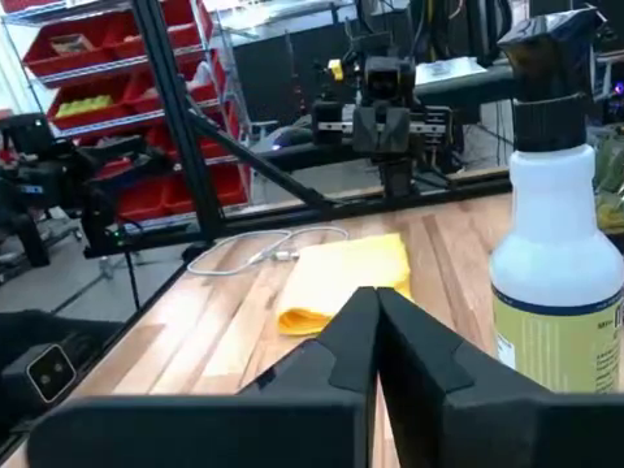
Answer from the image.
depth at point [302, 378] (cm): 6.1
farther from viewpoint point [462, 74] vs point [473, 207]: point [462, 74]
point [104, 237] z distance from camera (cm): 88.1
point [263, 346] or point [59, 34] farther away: point [59, 34]
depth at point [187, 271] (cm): 70.2
